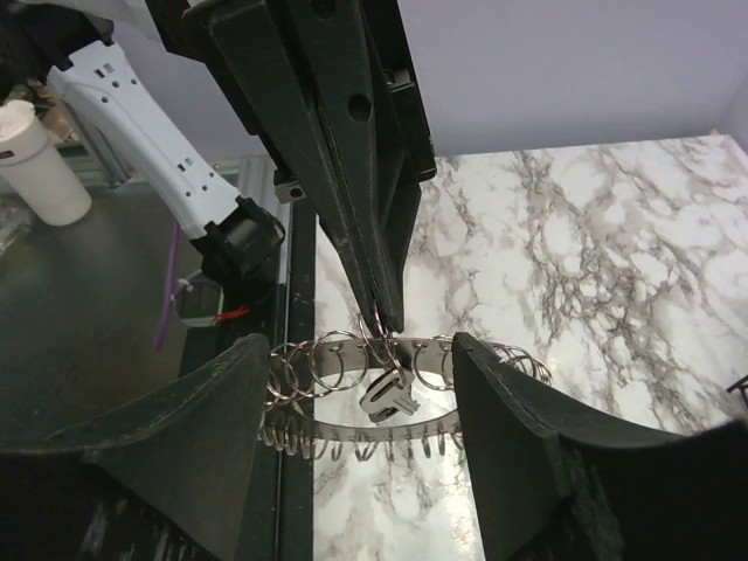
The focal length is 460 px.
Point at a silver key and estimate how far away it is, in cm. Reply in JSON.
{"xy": [386, 397], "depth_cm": 18.3}
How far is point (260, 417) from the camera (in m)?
0.136
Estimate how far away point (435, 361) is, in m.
0.176
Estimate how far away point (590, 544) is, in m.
0.060
